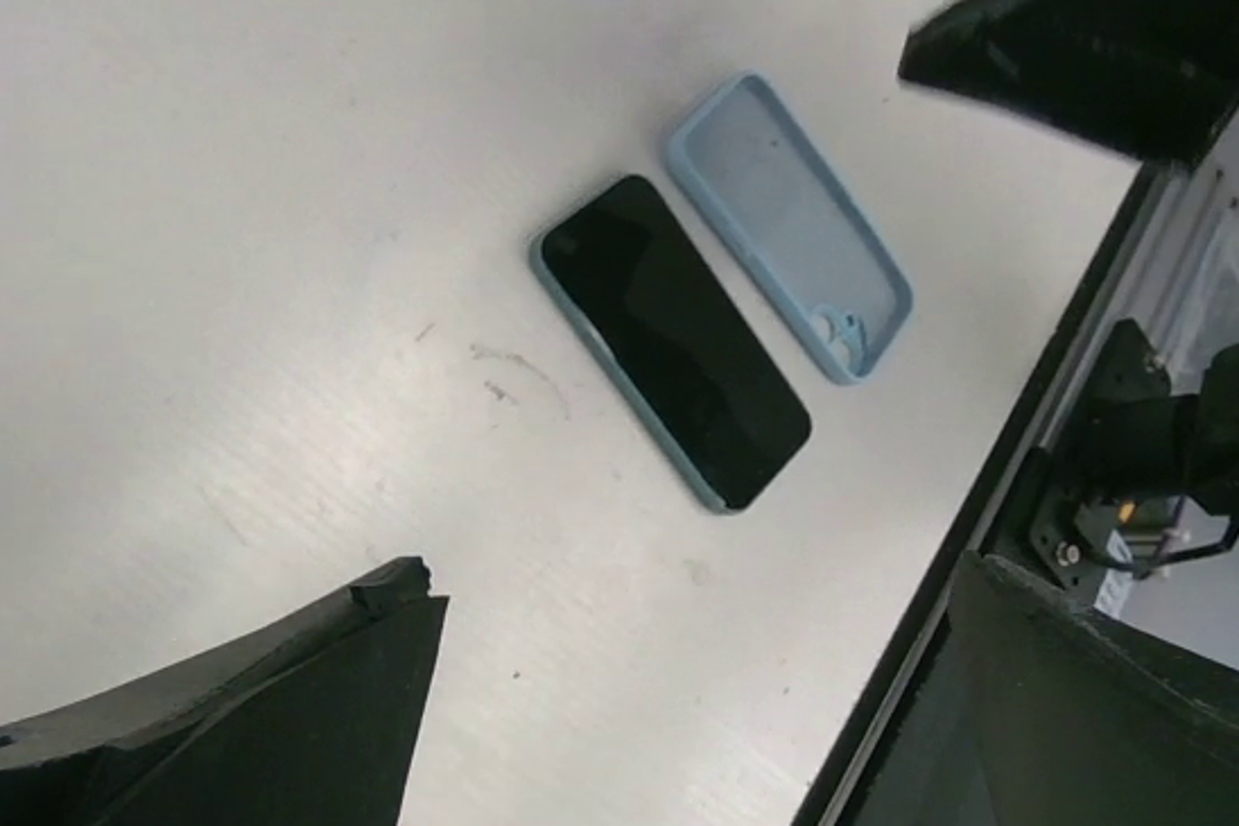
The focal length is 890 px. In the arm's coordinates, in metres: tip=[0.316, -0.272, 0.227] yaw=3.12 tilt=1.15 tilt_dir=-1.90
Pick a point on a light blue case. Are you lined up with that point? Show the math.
Light blue case: at (742, 159)
Spot straight below the gripper: (382, 603)
Gap right in the picture ~ 0.149 m
Gap up in the picture ~ 0.214 m
Picture right, in the arm's axes = (cos(yaw), sin(yaw)) = (cos(3.12), sin(3.12)) = (-1.000, 0.022)
Picture up, in the arm's axes = (-sin(yaw), cos(yaw)) = (-0.022, -1.000)
Move = gap right * picture right + gap up * picture up = 0.149 * (-1.000, 0.022) + 0.214 * (-0.022, -1.000) = (-0.154, -0.211) m
Target = tip + move = (0.316, -0.272) + (-0.154, -0.211) = (0.162, -0.483) m
Length of the move = sqrt((-0.154)**2 + (-0.211)**2) = 0.261 m
Lined up (within 0.02 m)? 0.261 >= 0.02, so no
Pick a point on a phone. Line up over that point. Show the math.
Phone: at (622, 268)
Spot straight below the gripper: (382, 603)
Gap right in the picture ~ 0.087 m
Gap up in the picture ~ 0.145 m
Picture right, in the arm's axes = (cos(yaw), sin(yaw)) = (cos(3.12), sin(3.12)) = (-1.000, 0.022)
Picture up, in the arm's axes = (-sin(yaw), cos(yaw)) = (-0.022, -1.000)
Move = gap right * picture right + gap up * picture up = 0.087 * (-1.000, 0.022) + 0.145 * (-0.022, -1.000) = (-0.090, -0.143) m
Target = tip + move = (0.316, -0.272) + (-0.090, -0.143) = (0.226, -0.415) m
Length of the move = sqrt((-0.090)**2 + (-0.143)**2) = 0.169 m
Lined up before moving (within 0.02 m)? 0.169 >= 0.02, so no
